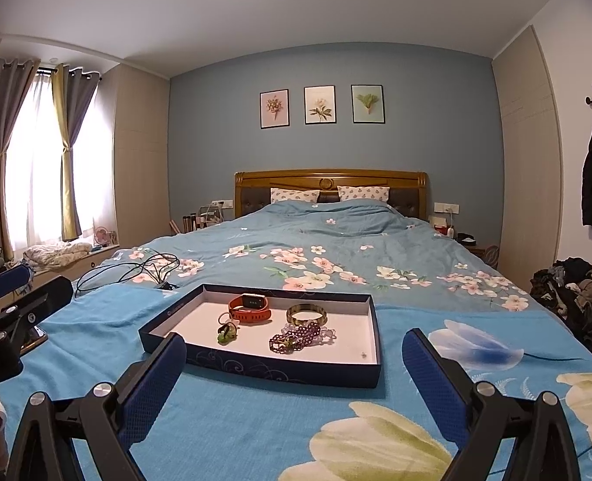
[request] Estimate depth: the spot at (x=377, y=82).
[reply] About 2.1 m.
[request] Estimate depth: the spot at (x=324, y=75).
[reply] About 2.2 m.
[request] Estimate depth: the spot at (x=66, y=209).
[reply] About 1.8 m.
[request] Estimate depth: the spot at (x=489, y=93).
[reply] About 1.8 m.
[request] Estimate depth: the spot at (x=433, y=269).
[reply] About 0.9 m.
